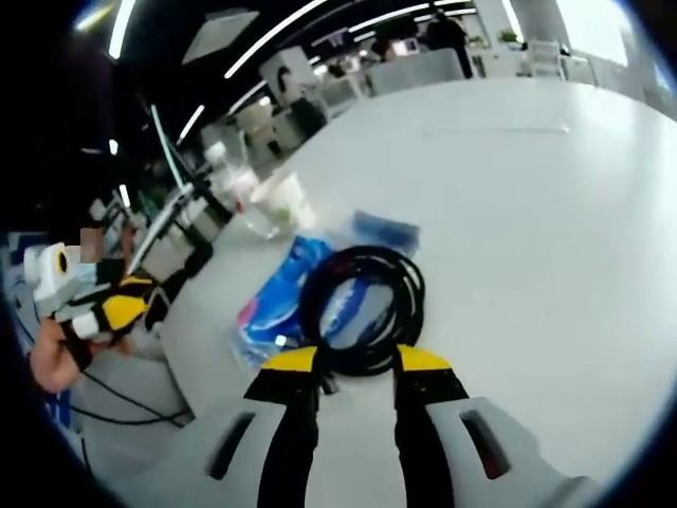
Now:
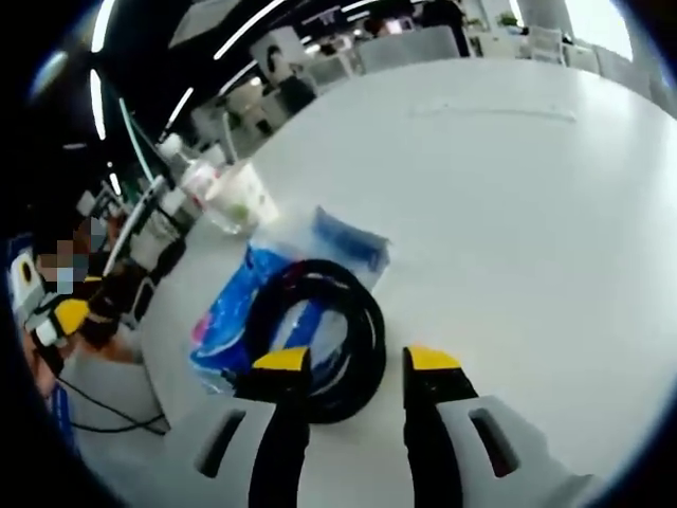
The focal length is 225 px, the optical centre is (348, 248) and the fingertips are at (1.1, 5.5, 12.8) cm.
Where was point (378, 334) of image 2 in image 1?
[418, 302]
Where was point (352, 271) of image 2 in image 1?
[397, 251]
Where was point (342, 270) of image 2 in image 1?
[388, 251]
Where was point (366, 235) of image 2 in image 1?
[402, 226]
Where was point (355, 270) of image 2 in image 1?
[398, 251]
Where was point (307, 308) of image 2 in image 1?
[355, 284]
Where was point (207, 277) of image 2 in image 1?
[245, 272]
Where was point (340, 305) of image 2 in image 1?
[386, 278]
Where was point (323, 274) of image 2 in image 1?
[372, 256]
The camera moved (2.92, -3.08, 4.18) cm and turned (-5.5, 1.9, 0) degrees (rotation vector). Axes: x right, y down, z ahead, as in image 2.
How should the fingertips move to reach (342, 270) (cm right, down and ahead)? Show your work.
Same point in image 1: (388, 251)
Lens distortion: small
With the camera's turn undone = (388, 251) rotated by (5.5, -1.9, 0) degrees = (380, 229)
Shift in y = 229 − 270 = -41 px
Pixels from centre = 229 − 248 = -19 px
Depth = (focal length × move down − pixels from centre × move ahead) / shift = (225 × (-3.08) − (-19) × 4.18) / (-41) = (-693 − (-79.42)) / (-41) = -613.58 / (-41) = 15.0 cm
Right of the camera = (x − centre x) × depth / focal length = (342 − 348) × 15.0 / 225 = -0.4 cm
Down from the camera = (y − centre y) × depth / focal length = (270 − 248) × 15.0 / 225 = 1.5 cm
Offset = (right, down, depth) − fingertips = (-0.4, 1.5, 15.0) − (1.1, 5.5, 12.8) = (-1.5, -4.0, 2.2) cm
Is that point where the fingertips would close? no
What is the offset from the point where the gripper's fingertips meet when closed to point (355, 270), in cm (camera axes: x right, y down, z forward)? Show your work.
Same point in image 1: (398, 251)
Lens distortion: small
With the camera's turn undone = (398, 251) rotated by (5.5, -1.9, 0) degrees = (390, 229)
Shift in y = 229 − 270 = -41 px
Pixels from centre = 229 − 248 = -19 px
Depth = (focal length × move down − pixels from centre × move ahead) / shift = (225 × (-3.08) − (-19) × 4.18) / (-41) = (-693 − (-79.42)) / (-41) = -613.58 / (-41) = 15.0 cm
Right of the camera = (x − centre x) × depth / focal length = (355 − 348) × 15.0 / 225 = 0.5 cm
Down from the camera = (y − centre y) × depth / focal length = (270 − 248) × 15.0 / 225 = 1.5 cm
Offset = (right, down, depth) − fingertips = (0.5, 1.5, 15.0) − (1.1, 5.5, 12.8) = (-0.6, -4.0, 2.2) cm
Is that point where the fingertips would close? no
